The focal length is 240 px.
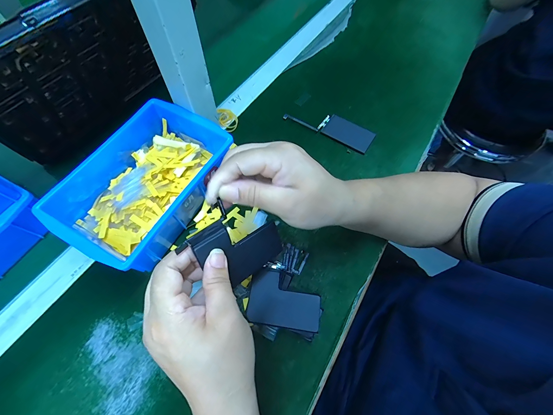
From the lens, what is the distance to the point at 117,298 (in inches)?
11.08

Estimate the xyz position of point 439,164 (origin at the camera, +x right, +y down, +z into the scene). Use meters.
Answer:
(0.895, -0.235, 1.328)

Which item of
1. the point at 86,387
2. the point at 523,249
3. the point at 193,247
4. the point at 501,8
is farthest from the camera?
the point at 501,8

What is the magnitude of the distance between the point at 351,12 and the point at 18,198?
2.296 ft

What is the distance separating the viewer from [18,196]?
0.27 m

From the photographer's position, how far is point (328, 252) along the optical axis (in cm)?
30.8

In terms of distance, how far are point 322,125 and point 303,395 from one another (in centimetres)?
36.7

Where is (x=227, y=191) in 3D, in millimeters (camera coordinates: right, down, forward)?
(-38, -13, 189)

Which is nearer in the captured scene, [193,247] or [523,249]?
[193,247]

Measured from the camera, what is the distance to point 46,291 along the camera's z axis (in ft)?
0.94

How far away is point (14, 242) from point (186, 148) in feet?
0.74

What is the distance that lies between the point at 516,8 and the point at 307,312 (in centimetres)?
90.6

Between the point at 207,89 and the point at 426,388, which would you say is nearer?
the point at 426,388

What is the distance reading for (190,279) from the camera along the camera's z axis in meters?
0.20

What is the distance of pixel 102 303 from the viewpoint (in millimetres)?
279

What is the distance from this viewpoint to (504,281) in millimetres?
198

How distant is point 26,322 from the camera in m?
0.27

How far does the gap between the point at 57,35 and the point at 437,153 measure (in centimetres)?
148.0

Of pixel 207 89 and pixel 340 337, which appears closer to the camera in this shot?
pixel 340 337

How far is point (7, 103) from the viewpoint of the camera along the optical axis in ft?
0.74

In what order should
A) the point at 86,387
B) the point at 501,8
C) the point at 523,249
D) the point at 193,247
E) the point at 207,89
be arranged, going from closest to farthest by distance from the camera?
the point at 193,247 < the point at 523,249 < the point at 86,387 < the point at 207,89 < the point at 501,8

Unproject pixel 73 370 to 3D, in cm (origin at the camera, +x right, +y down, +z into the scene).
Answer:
(-20.9, 16.8, 24.9)

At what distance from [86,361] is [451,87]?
2.251ft
